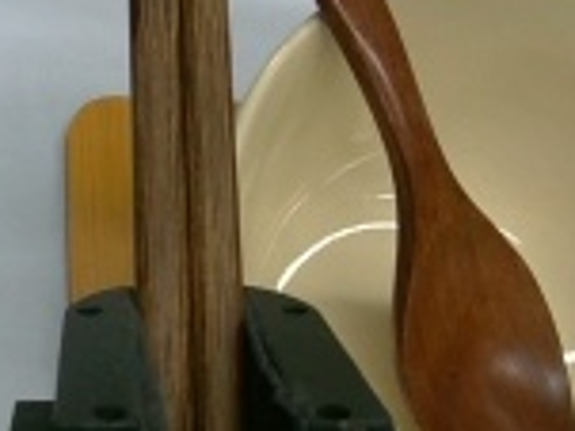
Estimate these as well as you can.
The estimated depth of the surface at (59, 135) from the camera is 203 mm.
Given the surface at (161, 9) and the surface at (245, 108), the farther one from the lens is the surface at (245, 108).
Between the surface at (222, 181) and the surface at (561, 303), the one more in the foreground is the surface at (222, 181).
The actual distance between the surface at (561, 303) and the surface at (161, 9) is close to 138 mm.
